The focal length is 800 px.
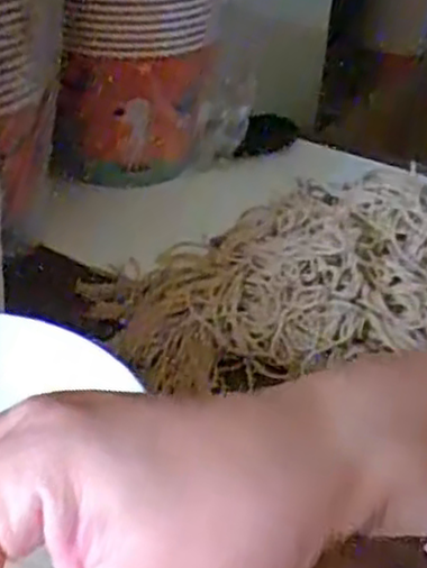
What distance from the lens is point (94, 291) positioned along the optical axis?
584mm

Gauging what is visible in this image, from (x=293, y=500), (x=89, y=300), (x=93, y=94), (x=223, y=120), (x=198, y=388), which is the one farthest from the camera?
(x=223, y=120)

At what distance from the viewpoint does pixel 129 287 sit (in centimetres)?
58.3

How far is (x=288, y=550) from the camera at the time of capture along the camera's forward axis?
0.664 ft

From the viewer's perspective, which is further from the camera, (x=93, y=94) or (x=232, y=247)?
(x=93, y=94)

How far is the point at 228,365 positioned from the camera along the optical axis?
1.703ft

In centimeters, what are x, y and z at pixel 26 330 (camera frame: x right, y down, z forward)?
(-7.8, 1.9, 33.2)

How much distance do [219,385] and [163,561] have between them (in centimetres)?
33.0

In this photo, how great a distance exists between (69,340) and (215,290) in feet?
0.766

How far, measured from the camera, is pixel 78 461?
0.187m

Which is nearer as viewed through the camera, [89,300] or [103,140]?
[89,300]

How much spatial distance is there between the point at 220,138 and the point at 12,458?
2.012ft

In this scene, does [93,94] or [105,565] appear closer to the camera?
[105,565]

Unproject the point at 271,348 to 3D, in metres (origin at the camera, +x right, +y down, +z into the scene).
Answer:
(0.036, 0.040, 0.530)

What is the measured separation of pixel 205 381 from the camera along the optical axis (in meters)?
0.513

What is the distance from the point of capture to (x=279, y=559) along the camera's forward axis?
200 mm

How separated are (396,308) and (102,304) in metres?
0.199

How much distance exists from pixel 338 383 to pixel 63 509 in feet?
0.313

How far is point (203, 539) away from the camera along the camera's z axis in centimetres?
19.1

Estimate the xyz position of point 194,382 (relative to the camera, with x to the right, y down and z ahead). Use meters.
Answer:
(-0.012, 0.060, 0.510)

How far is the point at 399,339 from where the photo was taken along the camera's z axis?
0.527 meters

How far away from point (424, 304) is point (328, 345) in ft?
0.270

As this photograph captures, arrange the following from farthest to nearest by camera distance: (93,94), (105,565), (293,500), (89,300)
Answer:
(93,94) → (89,300) → (293,500) → (105,565)
